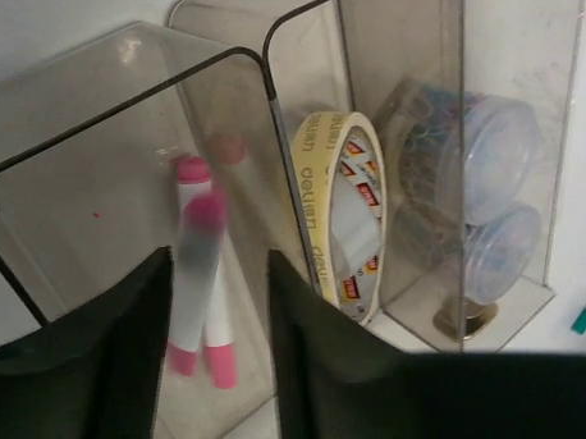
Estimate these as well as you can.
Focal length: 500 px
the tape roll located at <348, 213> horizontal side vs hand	Right.
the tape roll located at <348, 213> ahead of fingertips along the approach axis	4.0 centimetres.
